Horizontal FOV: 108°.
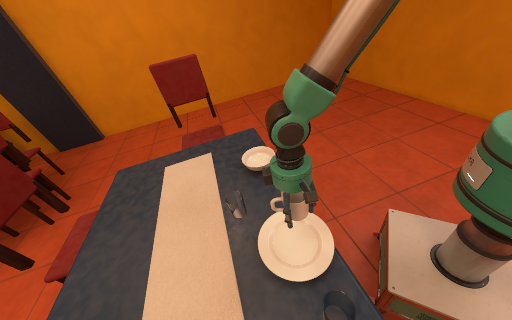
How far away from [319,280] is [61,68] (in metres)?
4.588

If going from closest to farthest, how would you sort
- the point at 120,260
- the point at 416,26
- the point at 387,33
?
the point at 120,260 → the point at 416,26 → the point at 387,33

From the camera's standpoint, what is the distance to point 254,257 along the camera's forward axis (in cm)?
65.2

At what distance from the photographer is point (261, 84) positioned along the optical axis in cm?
416.0

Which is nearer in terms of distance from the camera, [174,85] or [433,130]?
[174,85]

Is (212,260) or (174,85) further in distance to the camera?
(174,85)

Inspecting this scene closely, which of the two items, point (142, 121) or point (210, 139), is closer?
point (210, 139)

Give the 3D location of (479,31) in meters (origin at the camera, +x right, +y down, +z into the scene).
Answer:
(2.316, -1.332, 1.939)

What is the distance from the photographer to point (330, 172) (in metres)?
1.916

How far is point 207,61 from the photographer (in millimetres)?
3610

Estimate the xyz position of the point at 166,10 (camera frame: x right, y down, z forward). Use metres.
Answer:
(-1.455, -2.430, 3.042)

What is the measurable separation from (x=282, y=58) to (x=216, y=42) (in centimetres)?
139.3

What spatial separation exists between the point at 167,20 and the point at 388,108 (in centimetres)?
374.3

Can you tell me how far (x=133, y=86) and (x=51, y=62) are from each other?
1.117 meters

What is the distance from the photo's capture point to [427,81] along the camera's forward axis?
254.0 centimetres

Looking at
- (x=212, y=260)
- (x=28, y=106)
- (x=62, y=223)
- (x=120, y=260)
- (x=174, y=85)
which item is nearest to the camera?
(x=212, y=260)

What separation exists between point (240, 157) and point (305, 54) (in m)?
3.912

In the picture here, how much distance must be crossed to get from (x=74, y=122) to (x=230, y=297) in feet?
14.577

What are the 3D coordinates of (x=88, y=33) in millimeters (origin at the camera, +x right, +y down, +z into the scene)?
(-2620, -1979, 2927)

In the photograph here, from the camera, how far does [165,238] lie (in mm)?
773

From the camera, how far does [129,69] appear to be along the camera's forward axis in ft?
10.913

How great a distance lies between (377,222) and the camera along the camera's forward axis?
1.428 m

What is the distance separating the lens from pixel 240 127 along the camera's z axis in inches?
120.02
